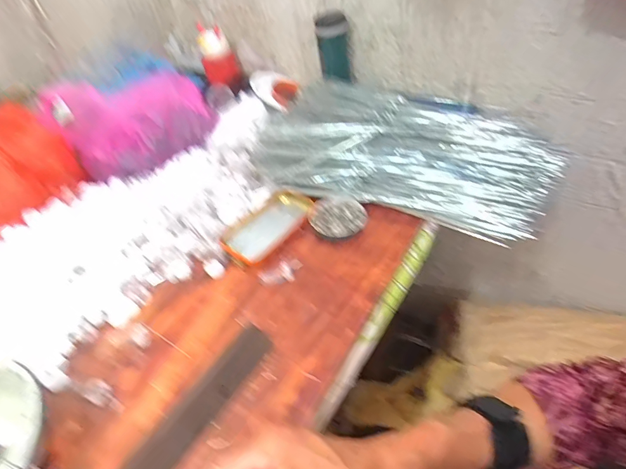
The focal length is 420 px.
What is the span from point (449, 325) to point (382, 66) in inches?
26.43

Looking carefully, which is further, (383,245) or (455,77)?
(455,77)

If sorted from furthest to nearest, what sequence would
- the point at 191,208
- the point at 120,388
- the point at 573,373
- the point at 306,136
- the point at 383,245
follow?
1. the point at 306,136
2. the point at 191,208
3. the point at 383,245
4. the point at 120,388
5. the point at 573,373

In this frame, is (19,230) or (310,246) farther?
(19,230)

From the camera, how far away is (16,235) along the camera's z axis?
0.685m

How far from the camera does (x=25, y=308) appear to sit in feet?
1.849

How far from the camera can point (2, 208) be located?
2.280 feet

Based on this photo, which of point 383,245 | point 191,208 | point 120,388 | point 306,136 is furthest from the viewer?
point 306,136

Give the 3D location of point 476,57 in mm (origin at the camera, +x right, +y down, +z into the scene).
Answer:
(288, -312, 721)

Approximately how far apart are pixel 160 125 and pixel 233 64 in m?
0.279

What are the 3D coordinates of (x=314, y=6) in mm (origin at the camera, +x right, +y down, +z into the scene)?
(5, -447, 824)

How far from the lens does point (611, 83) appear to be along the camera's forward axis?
2.083ft

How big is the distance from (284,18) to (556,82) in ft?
1.788

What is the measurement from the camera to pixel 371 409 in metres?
1.061

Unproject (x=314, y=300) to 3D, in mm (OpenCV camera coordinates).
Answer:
(3, 85, 543)

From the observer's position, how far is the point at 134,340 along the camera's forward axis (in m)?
0.534

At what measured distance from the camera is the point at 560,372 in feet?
1.106

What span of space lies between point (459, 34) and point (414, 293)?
785mm

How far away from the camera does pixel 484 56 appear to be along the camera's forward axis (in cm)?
71.8

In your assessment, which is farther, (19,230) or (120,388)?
(19,230)

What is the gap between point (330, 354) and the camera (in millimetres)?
487

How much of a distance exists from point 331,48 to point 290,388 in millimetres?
644

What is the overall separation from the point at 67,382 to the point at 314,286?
1.012 ft
